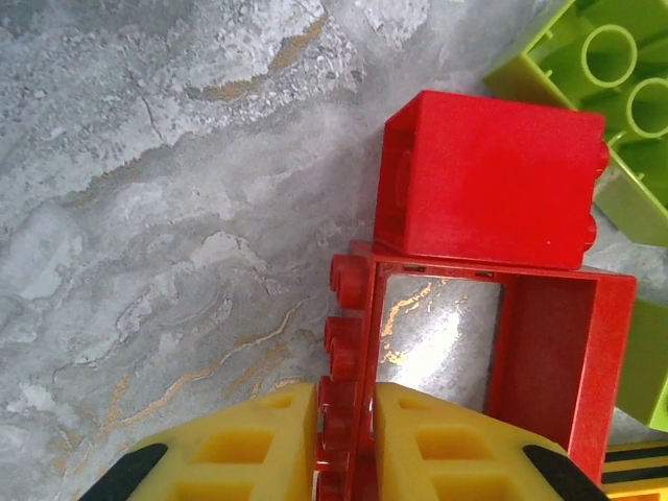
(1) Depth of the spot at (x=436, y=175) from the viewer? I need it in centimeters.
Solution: 7.8 centimetres from the camera.
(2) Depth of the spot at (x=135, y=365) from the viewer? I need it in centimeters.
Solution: 10.7 centimetres from the camera.
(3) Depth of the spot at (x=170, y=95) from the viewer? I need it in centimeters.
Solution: 10.0 centimetres from the camera.
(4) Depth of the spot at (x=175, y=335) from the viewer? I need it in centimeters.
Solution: 10.7 centimetres from the camera.
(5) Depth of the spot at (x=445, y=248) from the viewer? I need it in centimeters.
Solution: 8.0 centimetres from the camera.
